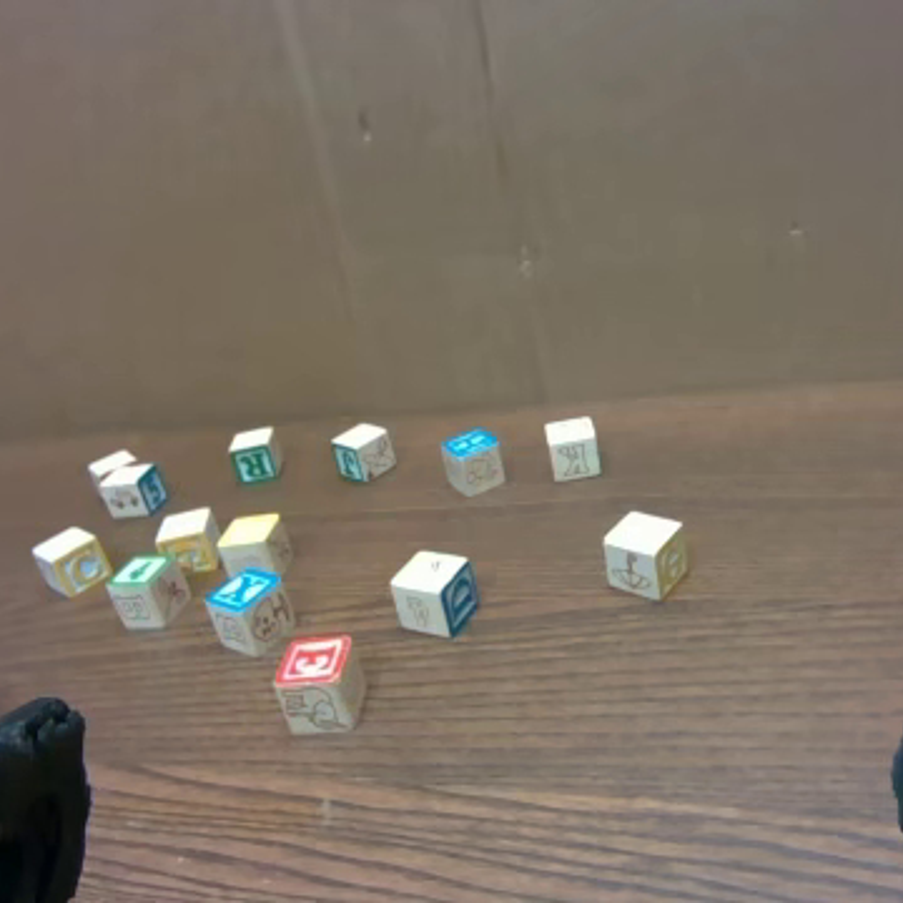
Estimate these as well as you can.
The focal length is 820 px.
0.1 m forward along the gripper axis — would that still leave it short of the teal-faced cube at pixel x=252, y=613? Yes or no?
Yes.
lateral delta fingertips to the teal-faced cube at pixel x=252, y=613
0.132 m left.
